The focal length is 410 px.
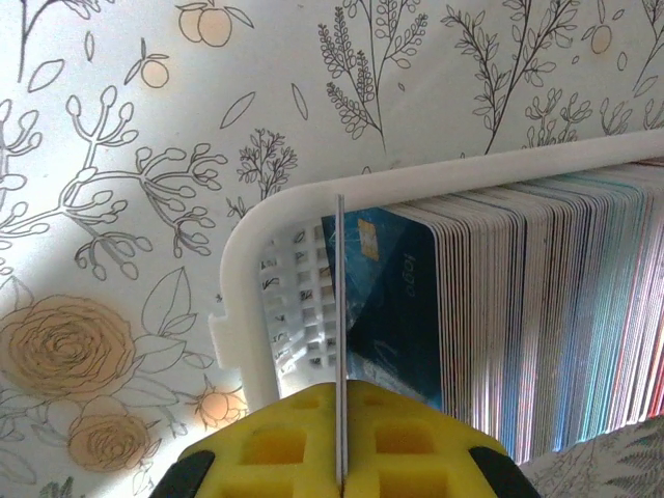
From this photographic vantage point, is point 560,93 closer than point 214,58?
No

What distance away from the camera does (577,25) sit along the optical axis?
13.8cm

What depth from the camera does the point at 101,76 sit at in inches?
4.09

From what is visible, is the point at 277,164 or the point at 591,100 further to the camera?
the point at 591,100

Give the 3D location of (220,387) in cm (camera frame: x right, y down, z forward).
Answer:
(-4.2, 5.1, 14.8)

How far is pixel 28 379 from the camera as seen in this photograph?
127 millimetres

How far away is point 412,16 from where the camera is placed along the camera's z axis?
0.397 feet

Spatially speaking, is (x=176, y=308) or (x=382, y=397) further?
(x=176, y=308)

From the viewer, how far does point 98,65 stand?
0.338 feet

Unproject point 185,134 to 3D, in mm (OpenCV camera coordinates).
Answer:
(-43, -33, 115)

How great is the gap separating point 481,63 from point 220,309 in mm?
120

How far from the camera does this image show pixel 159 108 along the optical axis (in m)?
0.11

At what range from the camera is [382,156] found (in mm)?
134

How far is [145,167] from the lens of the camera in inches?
4.52

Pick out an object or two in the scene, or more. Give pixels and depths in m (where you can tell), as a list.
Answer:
- blue card (399, 301): 0.105 m
- single thin credit card (339, 292)
- white slotted tray (244, 301): 0.093 m

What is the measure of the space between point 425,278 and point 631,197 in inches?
2.15

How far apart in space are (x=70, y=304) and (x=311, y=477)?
0.336 feet

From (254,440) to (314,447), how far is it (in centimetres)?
1.1
